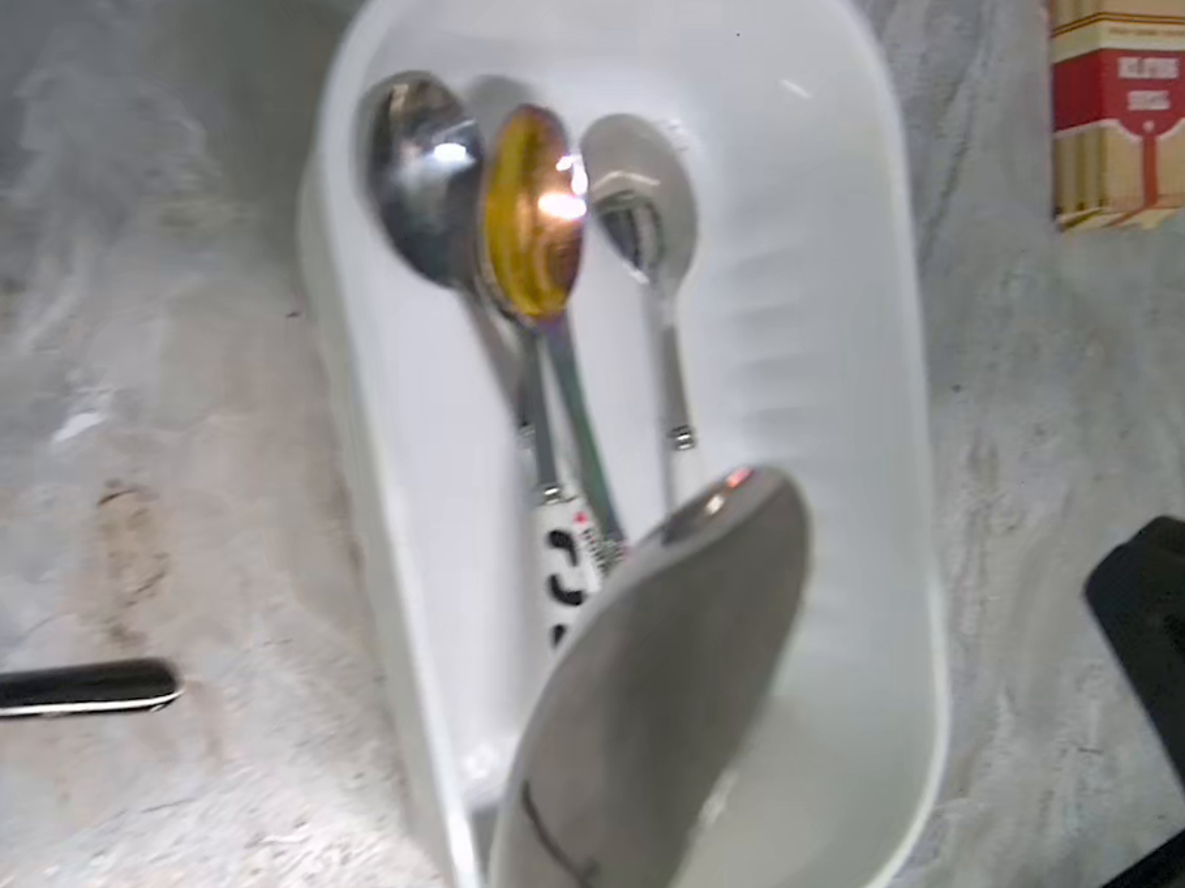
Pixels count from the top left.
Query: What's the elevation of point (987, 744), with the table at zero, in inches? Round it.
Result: 0
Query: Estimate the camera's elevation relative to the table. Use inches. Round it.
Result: 9
